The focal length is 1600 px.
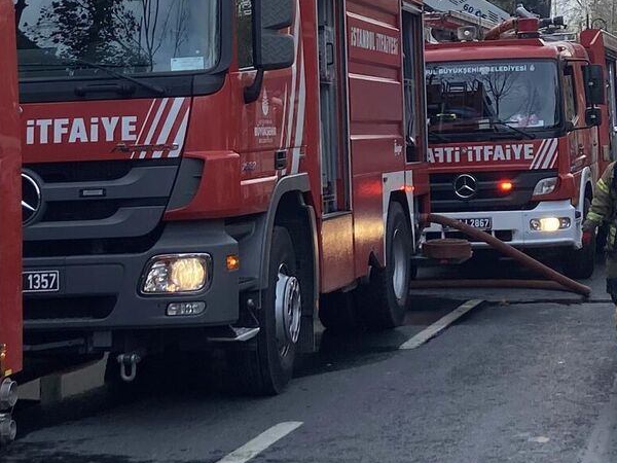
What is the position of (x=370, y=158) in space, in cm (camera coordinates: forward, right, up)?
(1255, 49, 56)

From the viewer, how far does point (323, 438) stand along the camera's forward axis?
8.85m

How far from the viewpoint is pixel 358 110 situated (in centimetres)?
1208

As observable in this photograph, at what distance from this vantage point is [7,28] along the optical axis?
6.72m

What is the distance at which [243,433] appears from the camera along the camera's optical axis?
360 inches

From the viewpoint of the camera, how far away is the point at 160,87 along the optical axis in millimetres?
9204

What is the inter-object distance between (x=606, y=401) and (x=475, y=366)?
1768 mm

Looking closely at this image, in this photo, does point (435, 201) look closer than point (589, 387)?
No

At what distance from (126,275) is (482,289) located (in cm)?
773

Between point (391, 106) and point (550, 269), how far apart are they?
132 inches

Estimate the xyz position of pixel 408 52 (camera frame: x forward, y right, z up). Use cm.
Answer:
(1414, 88, 156)

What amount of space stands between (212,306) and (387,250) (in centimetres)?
409

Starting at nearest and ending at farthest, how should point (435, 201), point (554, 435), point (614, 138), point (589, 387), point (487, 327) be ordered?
point (554, 435) → point (589, 387) → point (487, 327) → point (435, 201) → point (614, 138)

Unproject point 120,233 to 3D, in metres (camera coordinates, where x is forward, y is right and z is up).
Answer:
(9.20, -1.02, -0.01)

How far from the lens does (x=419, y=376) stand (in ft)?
36.2

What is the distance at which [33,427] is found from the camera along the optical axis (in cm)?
973

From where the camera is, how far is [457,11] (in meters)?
22.3

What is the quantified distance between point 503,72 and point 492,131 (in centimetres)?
69

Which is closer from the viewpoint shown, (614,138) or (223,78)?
(223,78)

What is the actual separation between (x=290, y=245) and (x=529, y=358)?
87.5 inches

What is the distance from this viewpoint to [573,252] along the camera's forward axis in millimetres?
16602

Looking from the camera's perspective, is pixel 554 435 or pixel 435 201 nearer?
pixel 554 435

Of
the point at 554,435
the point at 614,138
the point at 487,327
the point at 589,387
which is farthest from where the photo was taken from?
the point at 614,138
